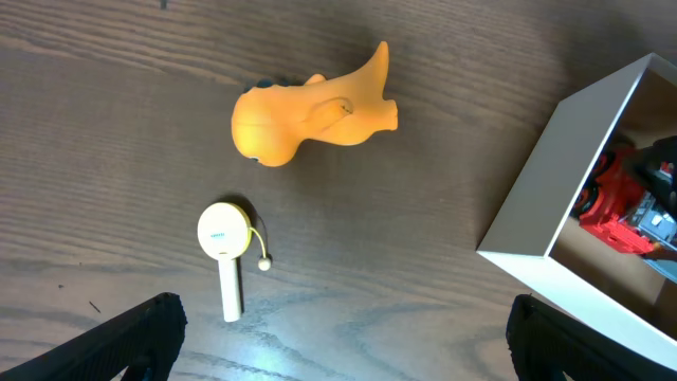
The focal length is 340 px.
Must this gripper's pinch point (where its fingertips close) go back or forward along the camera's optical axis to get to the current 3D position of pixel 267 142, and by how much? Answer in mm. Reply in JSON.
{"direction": "forward", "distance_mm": 180}

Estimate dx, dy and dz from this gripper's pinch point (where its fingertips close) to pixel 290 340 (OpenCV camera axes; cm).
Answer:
(-4.5, 10.0, 21.2)

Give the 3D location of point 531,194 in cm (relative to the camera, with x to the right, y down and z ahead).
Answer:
(16.2, 0.3, 29.1)

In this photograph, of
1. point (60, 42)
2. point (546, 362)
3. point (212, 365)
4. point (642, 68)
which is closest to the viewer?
point (546, 362)

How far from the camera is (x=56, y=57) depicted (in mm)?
322

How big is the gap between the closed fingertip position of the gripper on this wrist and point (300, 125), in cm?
20.1

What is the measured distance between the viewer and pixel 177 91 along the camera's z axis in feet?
1.076

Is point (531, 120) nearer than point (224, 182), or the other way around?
point (224, 182)

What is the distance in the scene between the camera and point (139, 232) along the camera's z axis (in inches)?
12.15

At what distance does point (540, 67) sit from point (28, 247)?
1.722 feet

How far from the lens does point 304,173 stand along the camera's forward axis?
1.076ft

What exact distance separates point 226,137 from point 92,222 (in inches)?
5.57

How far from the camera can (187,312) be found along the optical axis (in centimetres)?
30.4

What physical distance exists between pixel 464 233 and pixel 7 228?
415 millimetres

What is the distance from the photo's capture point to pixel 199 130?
32.5 cm

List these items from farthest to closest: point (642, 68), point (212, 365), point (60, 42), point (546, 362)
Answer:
point (60, 42)
point (212, 365)
point (642, 68)
point (546, 362)

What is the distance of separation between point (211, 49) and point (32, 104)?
17.0 centimetres

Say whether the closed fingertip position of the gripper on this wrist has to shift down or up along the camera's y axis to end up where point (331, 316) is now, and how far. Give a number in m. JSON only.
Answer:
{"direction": "down", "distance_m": 0.081}

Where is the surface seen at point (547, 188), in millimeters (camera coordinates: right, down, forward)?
(162, -2, 268)

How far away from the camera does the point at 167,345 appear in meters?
0.091

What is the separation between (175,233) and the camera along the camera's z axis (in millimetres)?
311

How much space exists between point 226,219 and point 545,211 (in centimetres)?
25.2

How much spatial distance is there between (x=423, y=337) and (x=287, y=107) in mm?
239

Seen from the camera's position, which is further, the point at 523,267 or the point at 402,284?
the point at 402,284

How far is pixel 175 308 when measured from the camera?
0.099 meters

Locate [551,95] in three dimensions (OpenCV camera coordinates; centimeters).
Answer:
(22.3, -10.1, 36.1)
